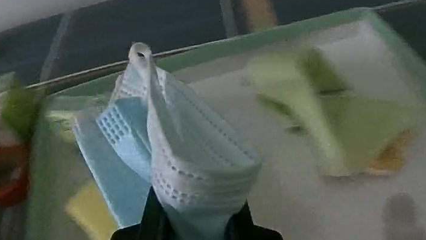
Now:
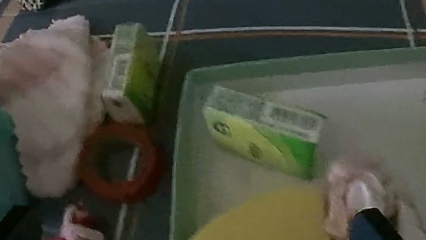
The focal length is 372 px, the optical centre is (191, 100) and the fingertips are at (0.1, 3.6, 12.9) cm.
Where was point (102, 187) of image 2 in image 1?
out of view
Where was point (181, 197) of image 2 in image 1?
[41, 186]
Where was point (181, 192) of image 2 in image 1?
[41, 183]
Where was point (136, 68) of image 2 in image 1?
[11, 102]
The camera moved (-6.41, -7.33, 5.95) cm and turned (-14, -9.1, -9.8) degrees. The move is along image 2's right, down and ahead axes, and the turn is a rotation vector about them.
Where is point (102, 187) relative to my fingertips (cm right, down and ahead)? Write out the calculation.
Same point in image 1: out of view, so can't triangulate
Depth by eye ≈ 23.4 cm
Right of the camera ≈ -5.8 cm
Down from the camera ≈ 5.7 cm
From the fingertips = (right, down, depth) − fingertips = (-5.8, 5.7, 23.4) − (0.1, 3.6, 12.9) = (-5.9, 2.1, 10.5) cm
If I closed now, would that point be between the fingertips? no
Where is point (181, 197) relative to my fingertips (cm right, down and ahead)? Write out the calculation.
Same point in image 1: (41, 186)
Lens distortion: large, but it mostly cancels out here
Corrected for the turn = (41, 186) rotated by (14, 9.1, 9.8) degrees = (104, 72)
Shift in y = 72 − 197 = -125 px
Pixels from centre = 72 − 100 = -28 px
Depth = (focal length × move down − pixels from centre × move ahead) / shift = (372 × (-7.33) − (-28) × 5.95) / (-125) = (-2726.76 − (-166.6)) / (-125) = -2560.16 / (-125) = 20.5 cm
Right of the camera ≈ -0.6 cm
Down from the camera ≈ 5.5 cm
From the fingertips = (right, down, depth) − fingertips = (-0.6, 5.5, 20.5) − (0.1, 3.6, 12.9) = (-0.7, 1.9, 7.6) cm
If I closed now, would that point be between the fingertips? no
